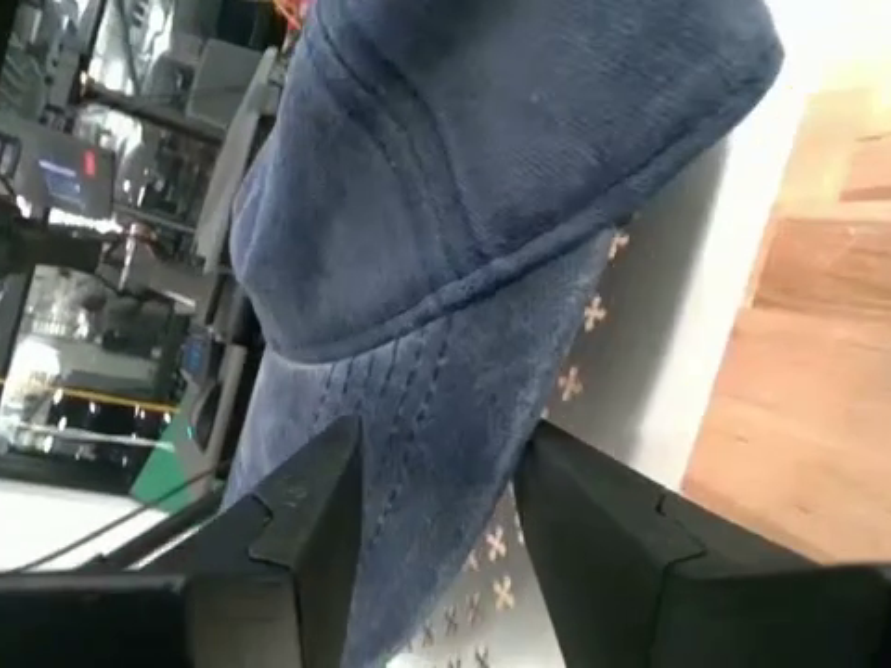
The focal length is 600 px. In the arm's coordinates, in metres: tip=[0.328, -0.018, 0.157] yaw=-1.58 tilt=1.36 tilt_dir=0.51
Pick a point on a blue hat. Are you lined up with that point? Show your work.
Blue hat: at (494, 119)
Where the gripper would land if it went straight down: (445, 437)
Gap right in the picture ≈ 0.043 m
Gap up in the picture ≈ 0.032 m
Picture right, in the arm's axes = (cos(yaw), sin(yaw)) = (cos(-1.58), sin(-1.58)) = (-0.009, -1.000)
Picture up, in the arm's axes = (-sin(yaw), cos(yaw)) = (1.000, -0.009)
Move = gap right * picture right + gap up * picture up = 0.043 * (-0.009, -1.000) + 0.032 * (1.000, -0.009) = (0.032, -0.043) m
New position = tip + move = (0.328, -0.018) + (0.032, -0.043) = (0.360, -0.061) m
Distance to move = sqrt(0.032^2 + (-0.043)^2) = 0.054 m
Lined up (within 0.02 m)? 0.054 >= 0.02, so no
